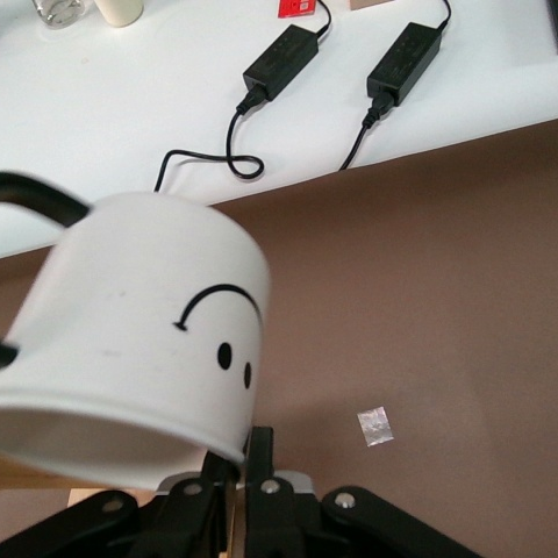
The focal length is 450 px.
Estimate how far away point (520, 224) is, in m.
0.452
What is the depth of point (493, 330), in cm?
41.5
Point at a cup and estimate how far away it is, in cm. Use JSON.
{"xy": [129, 337], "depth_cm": 12.7}
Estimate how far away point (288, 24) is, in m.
0.661
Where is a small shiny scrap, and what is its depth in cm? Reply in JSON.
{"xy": [376, 428], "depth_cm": 40.2}
